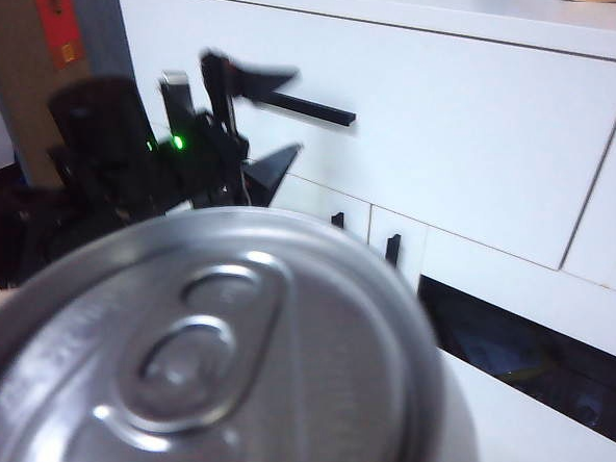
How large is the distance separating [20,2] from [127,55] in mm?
1203

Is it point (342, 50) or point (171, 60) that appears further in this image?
point (171, 60)

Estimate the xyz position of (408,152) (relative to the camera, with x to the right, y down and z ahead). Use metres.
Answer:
(0.103, -0.080, 0.482)

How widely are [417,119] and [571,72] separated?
137 millimetres

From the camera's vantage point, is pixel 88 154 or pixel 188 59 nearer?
pixel 88 154

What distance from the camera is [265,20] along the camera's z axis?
512 millimetres

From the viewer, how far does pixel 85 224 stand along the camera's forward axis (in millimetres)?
330

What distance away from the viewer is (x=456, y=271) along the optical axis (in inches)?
20.40

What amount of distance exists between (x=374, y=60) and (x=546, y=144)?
175 millimetres

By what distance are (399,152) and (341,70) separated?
10.3cm

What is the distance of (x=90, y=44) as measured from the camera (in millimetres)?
1302

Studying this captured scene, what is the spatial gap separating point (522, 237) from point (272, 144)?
0.313 meters

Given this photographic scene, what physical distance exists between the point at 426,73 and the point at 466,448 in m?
0.341

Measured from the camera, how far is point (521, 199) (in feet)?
1.420

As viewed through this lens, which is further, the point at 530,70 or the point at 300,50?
the point at 300,50

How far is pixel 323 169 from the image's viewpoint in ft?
1.861

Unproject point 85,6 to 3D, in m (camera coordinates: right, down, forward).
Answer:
(-0.580, -0.586, 1.236)

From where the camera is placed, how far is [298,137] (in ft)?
1.858

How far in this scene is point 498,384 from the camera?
0.484 m

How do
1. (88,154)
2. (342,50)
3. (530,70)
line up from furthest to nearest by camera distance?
(342,50) > (530,70) > (88,154)

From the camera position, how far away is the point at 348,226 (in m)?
0.588

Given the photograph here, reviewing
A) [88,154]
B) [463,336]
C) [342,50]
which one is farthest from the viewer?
[463,336]

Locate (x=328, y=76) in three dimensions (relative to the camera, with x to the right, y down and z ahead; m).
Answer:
(0.021, -0.163, 0.497)
